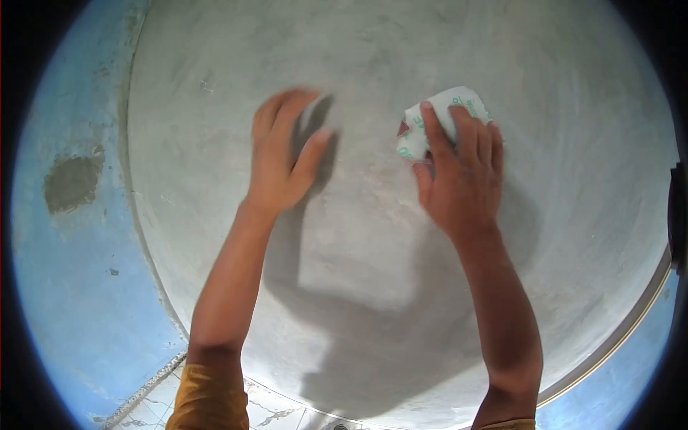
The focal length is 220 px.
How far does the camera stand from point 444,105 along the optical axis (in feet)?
0.735

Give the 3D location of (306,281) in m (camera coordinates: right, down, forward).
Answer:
(-0.085, 0.123, 0.420)

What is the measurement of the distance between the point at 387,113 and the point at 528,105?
0.199 m

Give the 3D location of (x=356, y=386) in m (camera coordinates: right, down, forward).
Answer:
(0.024, 0.610, 0.629)

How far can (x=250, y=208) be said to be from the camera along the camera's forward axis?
0.800ft

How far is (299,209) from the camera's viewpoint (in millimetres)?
350

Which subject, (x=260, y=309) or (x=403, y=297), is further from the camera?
(x=260, y=309)

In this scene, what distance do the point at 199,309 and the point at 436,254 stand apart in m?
0.365

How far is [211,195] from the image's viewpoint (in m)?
0.391

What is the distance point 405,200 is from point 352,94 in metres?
0.159

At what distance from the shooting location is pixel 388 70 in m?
0.224

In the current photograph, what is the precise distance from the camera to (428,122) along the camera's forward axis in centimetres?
22.3

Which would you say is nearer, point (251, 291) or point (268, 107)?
point (268, 107)

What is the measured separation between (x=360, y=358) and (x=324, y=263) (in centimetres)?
32.7

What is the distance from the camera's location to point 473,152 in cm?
20.0

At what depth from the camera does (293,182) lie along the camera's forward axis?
24.9 centimetres

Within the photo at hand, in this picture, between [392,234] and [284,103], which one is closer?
[284,103]

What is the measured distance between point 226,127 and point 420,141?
12.39 inches

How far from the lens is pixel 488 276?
0.687 feet

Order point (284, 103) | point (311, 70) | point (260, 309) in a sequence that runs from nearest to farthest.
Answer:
point (284, 103)
point (311, 70)
point (260, 309)

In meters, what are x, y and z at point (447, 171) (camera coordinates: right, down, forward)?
(0.105, -0.050, 0.217)

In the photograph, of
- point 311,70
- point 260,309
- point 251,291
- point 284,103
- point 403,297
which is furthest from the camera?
point 260,309

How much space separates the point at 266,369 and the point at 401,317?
83.4cm
